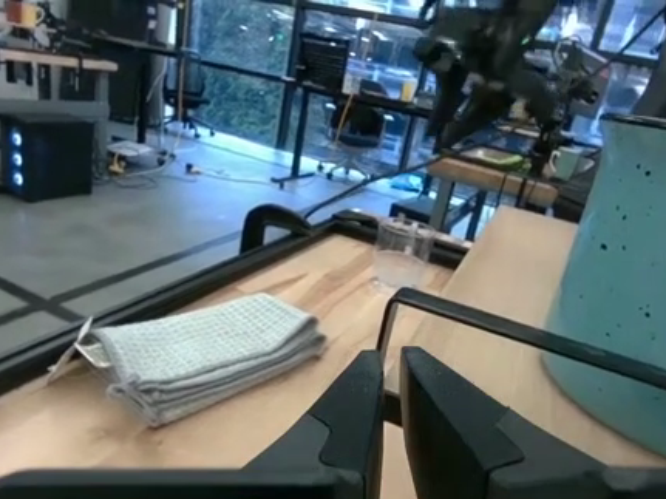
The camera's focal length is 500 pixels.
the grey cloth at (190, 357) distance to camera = 38.4 cm
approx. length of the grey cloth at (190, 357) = 17.7 cm
